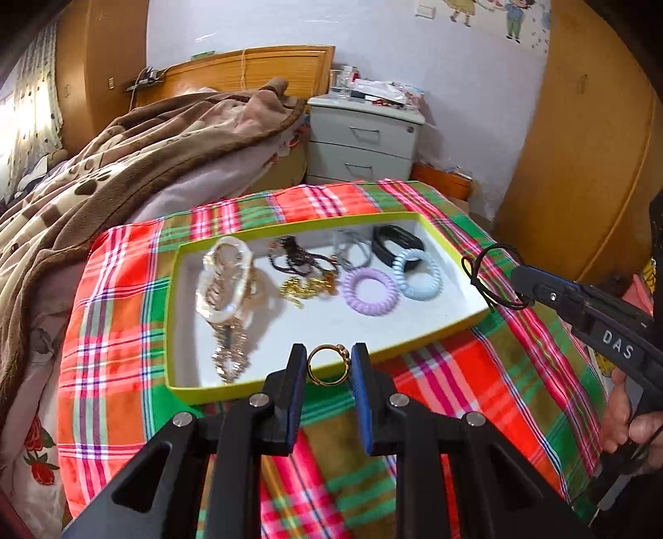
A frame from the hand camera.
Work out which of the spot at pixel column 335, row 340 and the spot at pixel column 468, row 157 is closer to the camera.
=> the spot at pixel column 335, row 340
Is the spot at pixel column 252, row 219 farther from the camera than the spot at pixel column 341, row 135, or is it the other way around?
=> the spot at pixel column 341, row 135
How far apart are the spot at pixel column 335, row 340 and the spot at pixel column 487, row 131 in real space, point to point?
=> 136.7 cm
